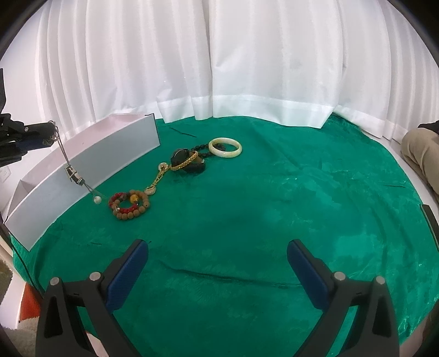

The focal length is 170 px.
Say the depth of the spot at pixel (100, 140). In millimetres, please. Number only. 303
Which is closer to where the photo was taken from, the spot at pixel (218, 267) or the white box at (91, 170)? spot at pixel (218, 267)
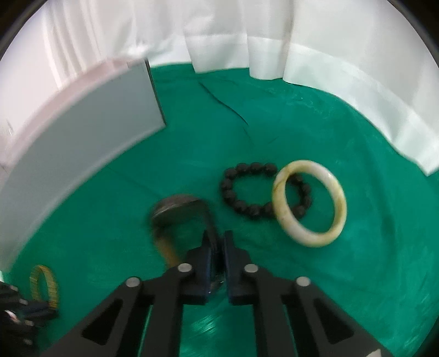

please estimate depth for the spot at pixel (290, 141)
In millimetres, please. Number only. 178
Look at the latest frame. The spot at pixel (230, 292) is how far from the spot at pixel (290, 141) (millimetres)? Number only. 172
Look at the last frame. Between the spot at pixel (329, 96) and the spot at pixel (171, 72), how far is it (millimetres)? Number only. 356
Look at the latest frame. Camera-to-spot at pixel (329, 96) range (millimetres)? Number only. 233
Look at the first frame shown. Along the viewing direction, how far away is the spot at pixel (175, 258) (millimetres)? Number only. 194
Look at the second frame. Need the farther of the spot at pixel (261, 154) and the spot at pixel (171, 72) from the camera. spot at pixel (171, 72)
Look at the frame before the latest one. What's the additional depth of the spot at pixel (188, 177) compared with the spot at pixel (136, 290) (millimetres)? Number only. 166
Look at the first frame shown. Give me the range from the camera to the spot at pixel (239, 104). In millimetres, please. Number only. 566
